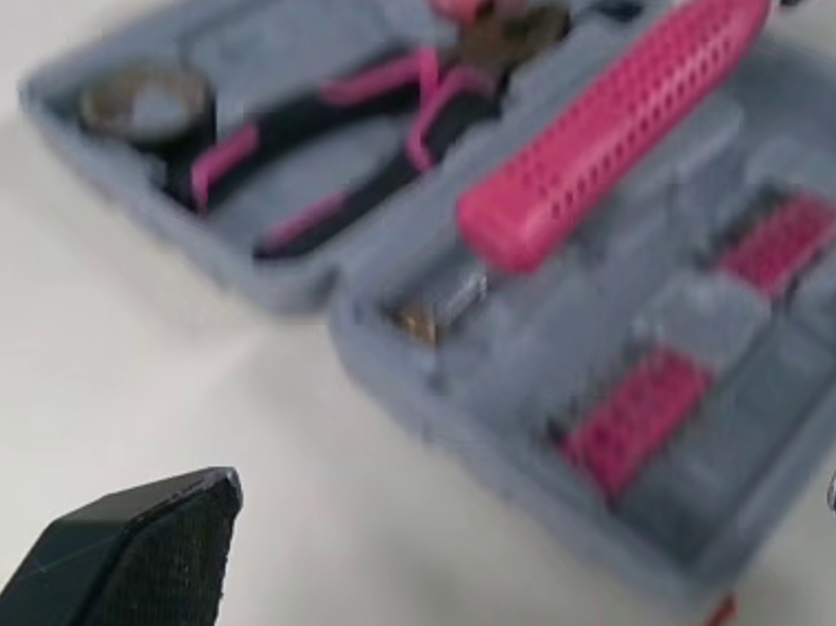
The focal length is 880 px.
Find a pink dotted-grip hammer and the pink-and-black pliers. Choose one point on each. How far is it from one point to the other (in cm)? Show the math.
Pink dotted-grip hammer: pixel (523, 211), depth ≈ 19.9 cm
Pink-and-black pliers: pixel (447, 89), depth ≈ 27.9 cm
Offset across the image ≈ 6.2 cm
Depth offset = 27.9 - 19.9 = 8.0 cm
Distance = √(offset across the image² + depth offset²) = √(6.2² + 8.0²) = 10.1 cm
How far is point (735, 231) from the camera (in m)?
0.260
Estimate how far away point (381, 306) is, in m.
0.231
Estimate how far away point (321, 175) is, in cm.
26.7
